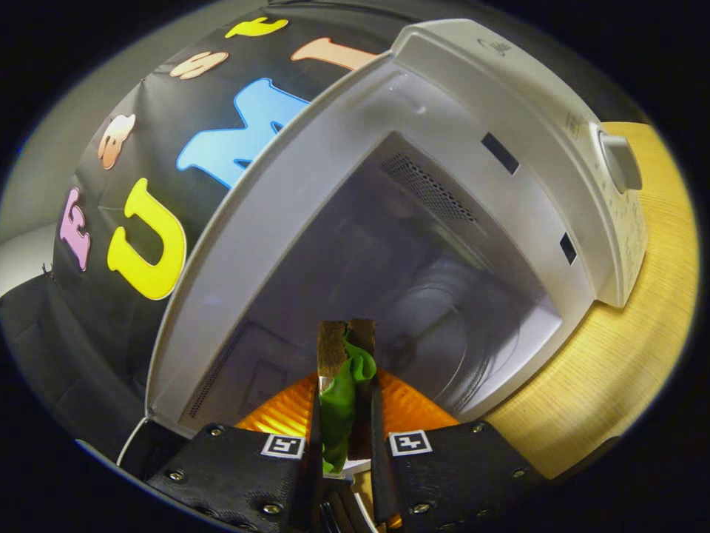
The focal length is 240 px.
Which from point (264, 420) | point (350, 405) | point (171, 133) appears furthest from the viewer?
point (171, 133)

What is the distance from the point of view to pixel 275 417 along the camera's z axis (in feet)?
0.255

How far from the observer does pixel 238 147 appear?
1.435 feet

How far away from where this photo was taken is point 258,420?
7.3cm

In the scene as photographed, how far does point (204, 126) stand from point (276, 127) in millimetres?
199

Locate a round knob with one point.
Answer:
(620, 161)

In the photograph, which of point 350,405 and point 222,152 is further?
point 222,152

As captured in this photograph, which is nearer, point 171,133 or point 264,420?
point 264,420

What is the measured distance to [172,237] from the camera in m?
0.460

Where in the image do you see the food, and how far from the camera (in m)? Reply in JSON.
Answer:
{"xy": [340, 400], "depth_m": 0.097}

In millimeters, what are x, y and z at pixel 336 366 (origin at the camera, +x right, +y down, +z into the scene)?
(-9, 58, 112)

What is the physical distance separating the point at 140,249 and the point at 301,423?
67.1 centimetres

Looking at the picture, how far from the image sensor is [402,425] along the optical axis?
73mm

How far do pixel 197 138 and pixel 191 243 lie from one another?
0.990 feet

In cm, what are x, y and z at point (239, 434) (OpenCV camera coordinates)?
(-3.8, 6.3, 5.5)

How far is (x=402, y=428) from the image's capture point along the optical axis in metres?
0.071

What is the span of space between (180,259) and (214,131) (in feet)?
1.201

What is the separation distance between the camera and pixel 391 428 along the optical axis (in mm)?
71

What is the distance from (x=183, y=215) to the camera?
454 mm
